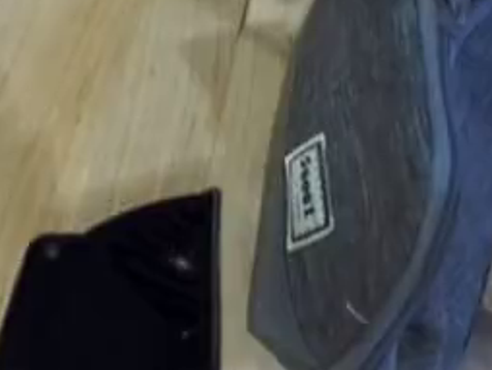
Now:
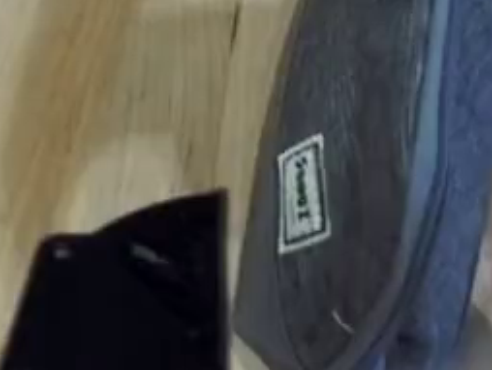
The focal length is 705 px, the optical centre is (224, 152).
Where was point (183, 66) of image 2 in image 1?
[193, 47]
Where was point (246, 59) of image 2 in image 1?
[255, 42]
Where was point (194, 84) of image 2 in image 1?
[202, 63]
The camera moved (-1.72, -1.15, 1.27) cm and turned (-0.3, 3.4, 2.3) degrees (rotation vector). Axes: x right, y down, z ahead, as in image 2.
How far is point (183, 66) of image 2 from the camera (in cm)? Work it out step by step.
Same point in image 1: (193, 47)
Lens distortion: small
With the camera's turn undone = (193, 47) rotated by (0.3, -3.4, -2.3) degrees = (147, 45)
Parallax in x = 147 - 183 = -36 px
Pixels from centre = 147 - 224 = -77 px
Depth = (focal length · move right - pixels from centre · move ahead) / parallax = (705 · (-1.72) - (-77) · 1.27) / (-36) = (-1212.6 - (-97.79)) / (-36) = -1114.81 / (-36) = 31.0 cm
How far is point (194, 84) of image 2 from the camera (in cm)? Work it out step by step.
Same point in image 1: (202, 63)
Lens distortion: small
With the camera's turn undone = (202, 63) rotated by (0.3, -3.4, -2.3) degrees = (156, 61)
Parallax in x = 156 - 194 = -38 px
Pixels from centre = 156 - 224 = -68 px
Depth = (focal length · move right - pixels from centre · move ahead) / parallax = (705 · (-1.72) - (-68) · 1.27) / (-38) = (-1212.6 - (-86.36)) / (-38) = -1126.24 / (-38) = 29.6 cm
